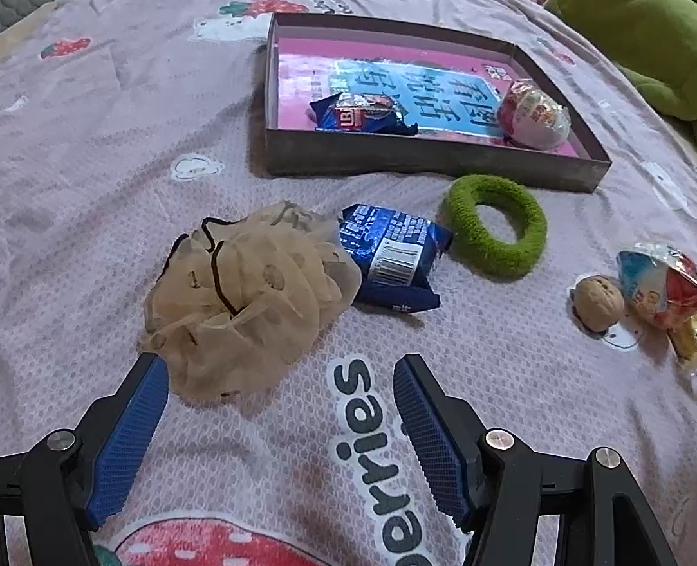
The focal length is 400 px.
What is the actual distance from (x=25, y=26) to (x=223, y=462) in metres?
0.727

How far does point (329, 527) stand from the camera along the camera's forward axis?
13.6 cm

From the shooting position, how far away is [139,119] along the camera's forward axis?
258mm

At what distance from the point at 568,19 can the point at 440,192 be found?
701 mm

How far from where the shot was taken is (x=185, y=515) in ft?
0.414

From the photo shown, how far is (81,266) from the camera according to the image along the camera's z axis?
178 millimetres

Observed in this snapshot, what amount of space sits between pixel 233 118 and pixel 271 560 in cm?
28.5

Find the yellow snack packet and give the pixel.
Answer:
[688,343]

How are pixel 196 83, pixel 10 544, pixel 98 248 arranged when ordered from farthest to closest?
1. pixel 196 83
2. pixel 98 248
3. pixel 10 544

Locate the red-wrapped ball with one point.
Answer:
[667, 287]

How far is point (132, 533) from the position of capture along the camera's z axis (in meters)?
0.115

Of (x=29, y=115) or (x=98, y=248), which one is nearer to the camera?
(x=98, y=248)

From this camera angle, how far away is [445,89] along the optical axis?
350 mm

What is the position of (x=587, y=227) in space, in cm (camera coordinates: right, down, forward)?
(19.0, -3.9, 27.1)

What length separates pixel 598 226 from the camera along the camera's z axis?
27.4 centimetres

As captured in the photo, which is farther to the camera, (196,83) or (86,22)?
(86,22)

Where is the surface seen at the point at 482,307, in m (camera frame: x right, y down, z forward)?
(0.074, 0.014, 0.210)

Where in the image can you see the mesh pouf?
(245, 298)

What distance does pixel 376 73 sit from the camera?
348 millimetres

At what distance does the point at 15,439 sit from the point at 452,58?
1.667 feet
